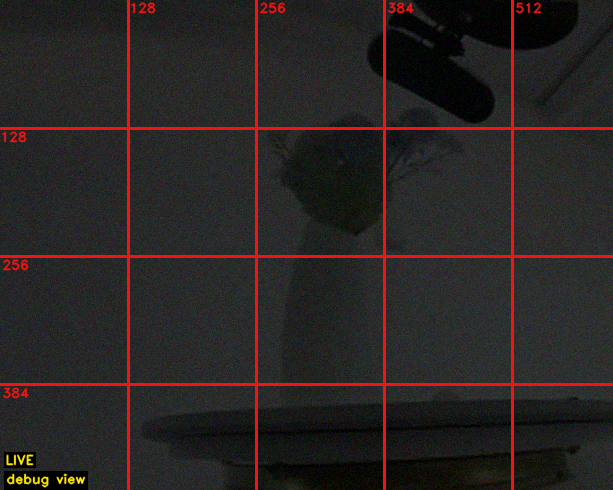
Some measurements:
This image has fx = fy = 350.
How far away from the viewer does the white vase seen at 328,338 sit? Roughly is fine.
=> 266 millimeters.
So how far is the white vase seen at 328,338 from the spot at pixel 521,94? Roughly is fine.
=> 2016 millimeters.
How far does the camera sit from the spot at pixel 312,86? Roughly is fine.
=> 1248 millimeters.
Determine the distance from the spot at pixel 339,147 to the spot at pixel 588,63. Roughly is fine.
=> 1972 millimeters.
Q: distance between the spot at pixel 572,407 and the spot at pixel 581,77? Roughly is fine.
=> 2101 millimeters.
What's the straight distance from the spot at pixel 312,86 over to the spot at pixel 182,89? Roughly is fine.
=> 418 millimeters.
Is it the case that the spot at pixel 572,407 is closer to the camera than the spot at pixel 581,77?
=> Yes.
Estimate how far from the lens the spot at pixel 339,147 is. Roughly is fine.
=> 337 millimeters.
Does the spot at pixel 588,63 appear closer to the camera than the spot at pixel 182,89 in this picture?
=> No.
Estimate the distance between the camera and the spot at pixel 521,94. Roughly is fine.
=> 1672 millimeters.
